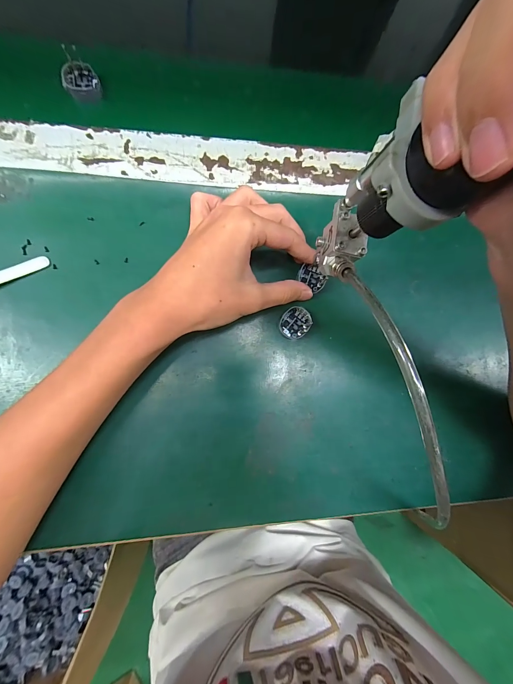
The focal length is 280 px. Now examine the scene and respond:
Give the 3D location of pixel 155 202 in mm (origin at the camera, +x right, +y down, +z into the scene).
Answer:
(-87, -120, 241)

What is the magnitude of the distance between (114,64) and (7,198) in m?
0.155

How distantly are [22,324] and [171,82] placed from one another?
0.850 ft

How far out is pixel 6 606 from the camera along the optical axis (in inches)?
24.16

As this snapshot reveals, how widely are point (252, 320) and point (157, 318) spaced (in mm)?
83

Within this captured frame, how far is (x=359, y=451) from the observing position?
0.792ft

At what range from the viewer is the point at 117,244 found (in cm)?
23.7

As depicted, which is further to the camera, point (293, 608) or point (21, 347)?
point (293, 608)

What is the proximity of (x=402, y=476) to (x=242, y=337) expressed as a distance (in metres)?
0.192

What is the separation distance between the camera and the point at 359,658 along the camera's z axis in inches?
8.32

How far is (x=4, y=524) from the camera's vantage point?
0.165m

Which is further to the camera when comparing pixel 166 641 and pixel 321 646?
pixel 166 641

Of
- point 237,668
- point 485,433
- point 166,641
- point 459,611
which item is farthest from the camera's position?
point 459,611

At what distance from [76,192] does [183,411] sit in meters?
0.198

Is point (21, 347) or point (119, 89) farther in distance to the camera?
point (119, 89)

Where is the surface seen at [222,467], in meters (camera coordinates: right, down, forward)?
(-0.028, 0.104, 0.228)

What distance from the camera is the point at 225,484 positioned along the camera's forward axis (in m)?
0.227

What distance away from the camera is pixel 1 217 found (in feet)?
0.756

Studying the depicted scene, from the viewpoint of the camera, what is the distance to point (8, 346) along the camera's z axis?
0.222 meters

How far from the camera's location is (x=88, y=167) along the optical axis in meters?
0.241

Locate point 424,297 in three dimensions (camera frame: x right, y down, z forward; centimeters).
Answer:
(16.1, -4.2, 25.8)

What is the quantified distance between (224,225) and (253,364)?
4.49 inches

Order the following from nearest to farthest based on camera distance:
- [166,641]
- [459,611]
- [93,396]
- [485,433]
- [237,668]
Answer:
[93,396] < [237,668] < [485,433] < [166,641] < [459,611]
